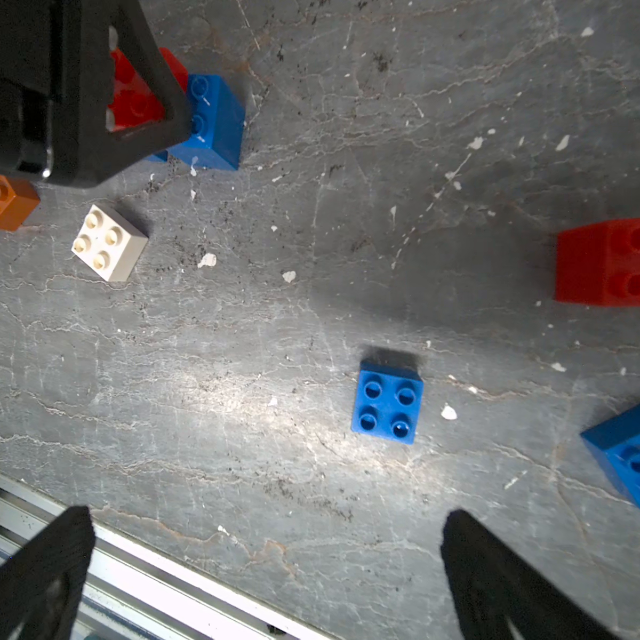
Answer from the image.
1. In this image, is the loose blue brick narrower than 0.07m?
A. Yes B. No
A
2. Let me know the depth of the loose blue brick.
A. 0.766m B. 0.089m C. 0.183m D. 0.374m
C
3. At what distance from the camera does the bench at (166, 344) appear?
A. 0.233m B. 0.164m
A
